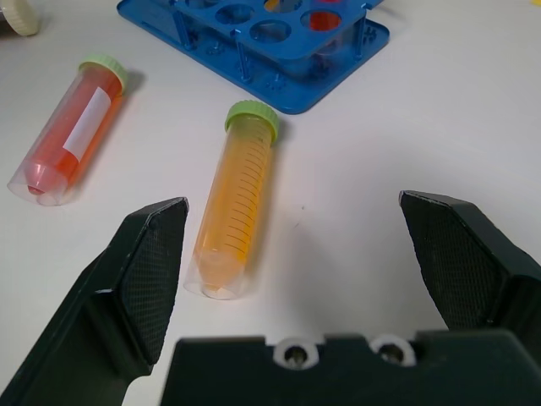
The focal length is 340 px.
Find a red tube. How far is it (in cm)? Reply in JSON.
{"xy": [73, 128], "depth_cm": 21.6}
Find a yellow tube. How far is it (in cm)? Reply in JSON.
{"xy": [235, 202], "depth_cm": 17.3}
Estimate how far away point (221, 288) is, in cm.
16.8
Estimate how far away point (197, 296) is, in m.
0.169
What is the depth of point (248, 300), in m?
0.167
